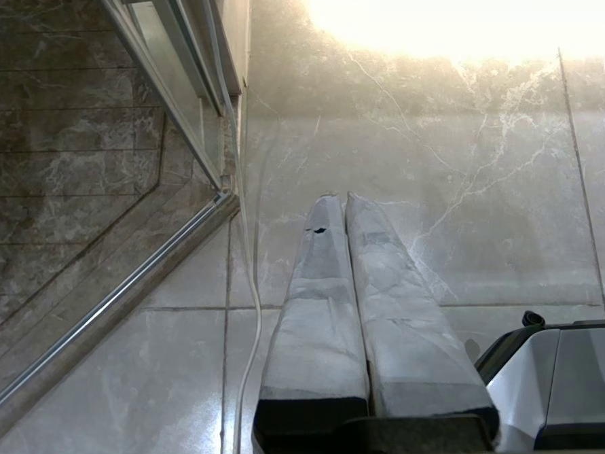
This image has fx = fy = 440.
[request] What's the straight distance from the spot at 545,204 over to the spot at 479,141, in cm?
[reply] Close to 14.6 cm.
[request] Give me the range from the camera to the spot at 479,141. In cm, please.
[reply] It's roughly 74.1 cm from the lens.
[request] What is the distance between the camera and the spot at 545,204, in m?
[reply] About 0.711 m.
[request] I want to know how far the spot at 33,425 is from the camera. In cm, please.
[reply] It's roughly 62.3 cm from the lens.
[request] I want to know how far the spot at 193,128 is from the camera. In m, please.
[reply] Somewhere near 0.571 m.
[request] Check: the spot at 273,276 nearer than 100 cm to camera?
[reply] yes
